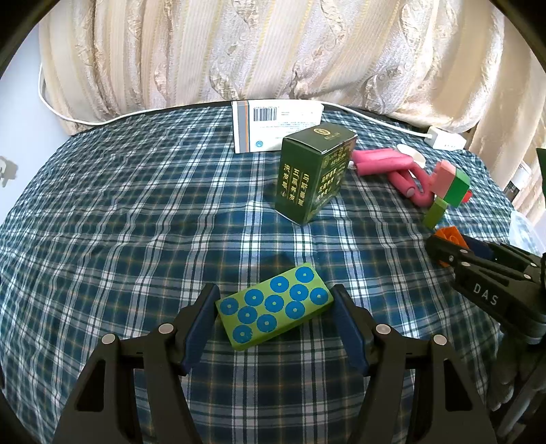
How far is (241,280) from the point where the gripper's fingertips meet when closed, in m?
0.02

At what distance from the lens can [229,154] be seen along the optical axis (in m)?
0.23

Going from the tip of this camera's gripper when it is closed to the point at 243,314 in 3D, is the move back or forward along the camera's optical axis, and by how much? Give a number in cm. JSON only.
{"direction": "back", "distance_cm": 2.9}

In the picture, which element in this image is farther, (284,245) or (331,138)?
(284,245)

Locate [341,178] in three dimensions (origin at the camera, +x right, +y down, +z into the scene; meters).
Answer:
(0.059, -0.047, 0.176)

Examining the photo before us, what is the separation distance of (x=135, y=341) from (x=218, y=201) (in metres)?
0.14

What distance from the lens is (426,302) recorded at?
4.98 inches

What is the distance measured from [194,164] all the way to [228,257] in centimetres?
13.5

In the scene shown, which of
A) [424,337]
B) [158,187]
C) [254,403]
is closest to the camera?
[254,403]

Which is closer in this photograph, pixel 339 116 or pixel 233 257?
pixel 233 257

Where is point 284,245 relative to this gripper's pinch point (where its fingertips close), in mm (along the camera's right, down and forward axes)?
(8, -25, 22)

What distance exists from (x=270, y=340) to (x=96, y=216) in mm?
207

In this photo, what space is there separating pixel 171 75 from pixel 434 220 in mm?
514

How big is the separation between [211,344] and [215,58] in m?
0.45

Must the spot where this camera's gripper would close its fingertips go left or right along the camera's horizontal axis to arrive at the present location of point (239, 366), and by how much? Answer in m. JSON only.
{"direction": "left", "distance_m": 0.019}

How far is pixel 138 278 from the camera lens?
128 millimetres

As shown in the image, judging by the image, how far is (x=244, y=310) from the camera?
10.3 cm

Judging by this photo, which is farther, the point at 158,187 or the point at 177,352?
the point at 158,187

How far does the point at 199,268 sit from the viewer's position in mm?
138

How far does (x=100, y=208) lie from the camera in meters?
0.17

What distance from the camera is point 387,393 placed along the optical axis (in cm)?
4.1

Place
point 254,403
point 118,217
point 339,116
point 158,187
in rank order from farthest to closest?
point 339,116, point 158,187, point 118,217, point 254,403

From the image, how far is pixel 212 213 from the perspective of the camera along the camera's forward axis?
0.17 m

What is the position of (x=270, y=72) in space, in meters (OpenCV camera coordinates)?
(-0.007, -0.319, 0.333)

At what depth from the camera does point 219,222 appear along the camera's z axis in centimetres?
16.5

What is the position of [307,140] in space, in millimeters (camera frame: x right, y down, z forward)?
(22, -59, 125)

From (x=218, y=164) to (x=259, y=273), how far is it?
14.0 cm
